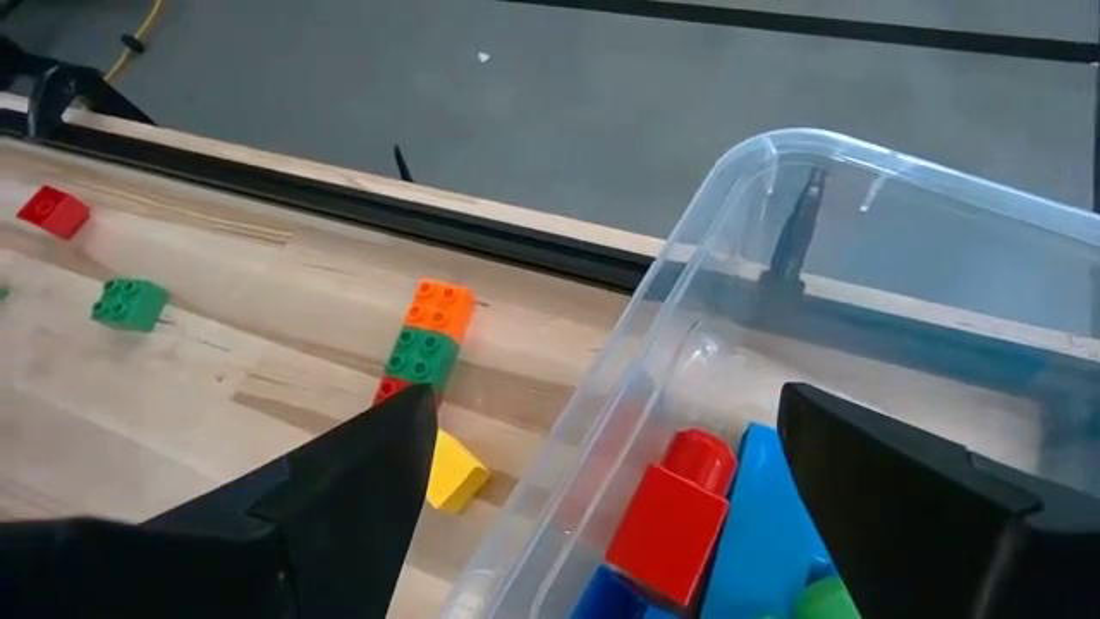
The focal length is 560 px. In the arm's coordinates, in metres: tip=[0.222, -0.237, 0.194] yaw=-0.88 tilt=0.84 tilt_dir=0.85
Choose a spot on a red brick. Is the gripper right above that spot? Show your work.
Red brick: pixel (662, 516)
Spot straight below the gripper: (640, 491)
Gap right in the image ~ 0.007 m
Gap up in the image ~ -0.009 m
Image right, in the arm's axes = (cos(yaw), sin(yaw)) = (cos(-0.88), sin(-0.88)) = (0.637, -0.771)
Image up, in the arm's axes = (-sin(yaw), cos(yaw)) = (0.771, 0.637)
Move = gap right * image right + gap up * image up = 0.007 * (0.637, -0.771) + (-0.009) * (0.771, 0.637) = (-0.002, -0.011) m
Target = tip + move = (0.222, -0.237) + (-0.002, -0.011) = (0.220, -0.248) m
Distance to move = sqrt((-0.002)**2 + (-0.011)**2) = 0.011 m
Lined up (within 0.02 m)? 0.011 < 0.02, so yes
